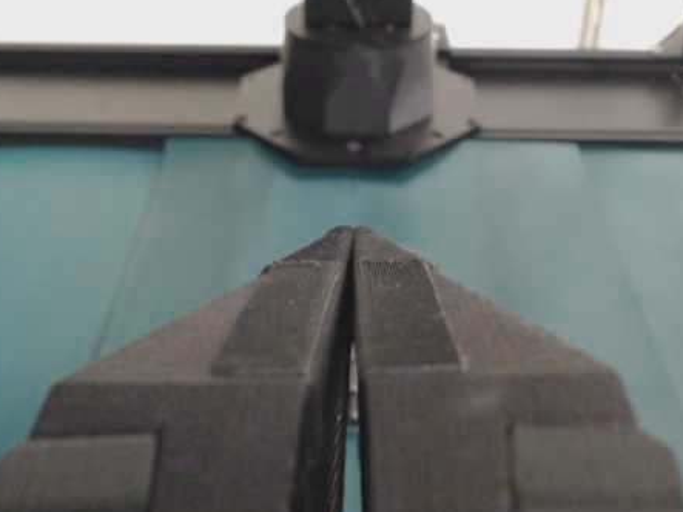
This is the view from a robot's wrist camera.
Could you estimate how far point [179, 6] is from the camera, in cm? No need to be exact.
The depth is 129 cm.

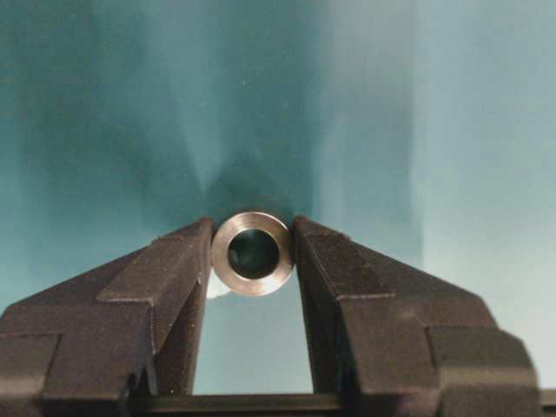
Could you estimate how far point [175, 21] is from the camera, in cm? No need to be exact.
The depth is 15 cm.

